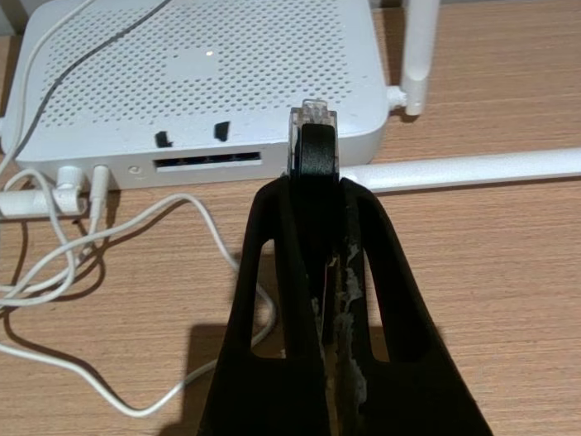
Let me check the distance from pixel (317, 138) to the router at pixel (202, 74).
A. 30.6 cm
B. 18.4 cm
B

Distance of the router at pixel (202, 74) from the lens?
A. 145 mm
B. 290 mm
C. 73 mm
B

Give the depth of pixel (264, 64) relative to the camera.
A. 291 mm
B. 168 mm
A

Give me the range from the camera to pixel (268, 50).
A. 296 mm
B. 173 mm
A

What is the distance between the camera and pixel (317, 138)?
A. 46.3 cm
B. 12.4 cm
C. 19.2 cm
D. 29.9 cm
B

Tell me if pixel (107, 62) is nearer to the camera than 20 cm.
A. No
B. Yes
A

